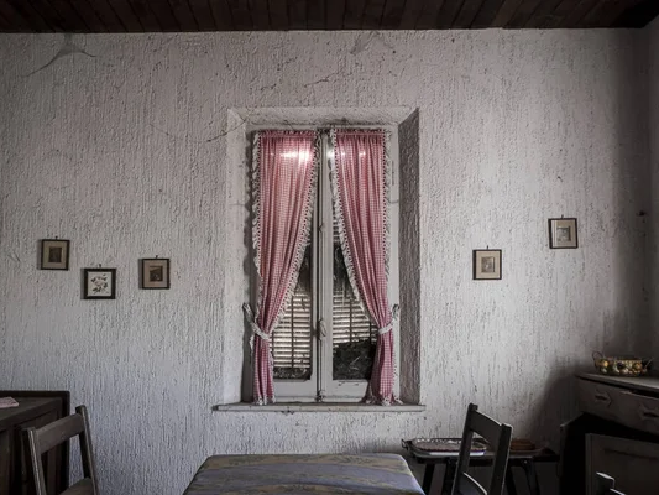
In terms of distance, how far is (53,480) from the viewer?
339cm

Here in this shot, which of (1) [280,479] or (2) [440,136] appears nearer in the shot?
(1) [280,479]

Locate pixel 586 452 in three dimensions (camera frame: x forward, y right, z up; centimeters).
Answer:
(317, 125, -100)

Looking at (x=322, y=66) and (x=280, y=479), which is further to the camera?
(x=322, y=66)

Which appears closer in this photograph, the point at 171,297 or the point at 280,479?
the point at 280,479

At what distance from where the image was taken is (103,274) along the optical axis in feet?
12.4

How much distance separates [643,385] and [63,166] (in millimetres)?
3345

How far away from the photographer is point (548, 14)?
3.70 meters

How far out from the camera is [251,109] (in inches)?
153

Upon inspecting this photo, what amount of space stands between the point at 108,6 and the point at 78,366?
2.04 meters

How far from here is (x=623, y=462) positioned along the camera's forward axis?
9.82 ft

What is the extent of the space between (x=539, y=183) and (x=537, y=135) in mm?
288

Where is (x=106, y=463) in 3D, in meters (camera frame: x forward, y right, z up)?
(3.70, -1.28, -1.24)

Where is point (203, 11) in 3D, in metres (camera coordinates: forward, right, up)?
(3.60, -0.70, 1.31)

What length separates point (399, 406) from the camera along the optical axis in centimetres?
375

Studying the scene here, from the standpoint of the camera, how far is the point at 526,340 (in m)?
3.79

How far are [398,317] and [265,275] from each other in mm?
855

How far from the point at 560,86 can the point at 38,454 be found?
11.0ft

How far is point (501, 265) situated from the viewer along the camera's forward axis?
150 inches

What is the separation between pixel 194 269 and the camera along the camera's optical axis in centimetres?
381

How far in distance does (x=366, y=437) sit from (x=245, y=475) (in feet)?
5.27
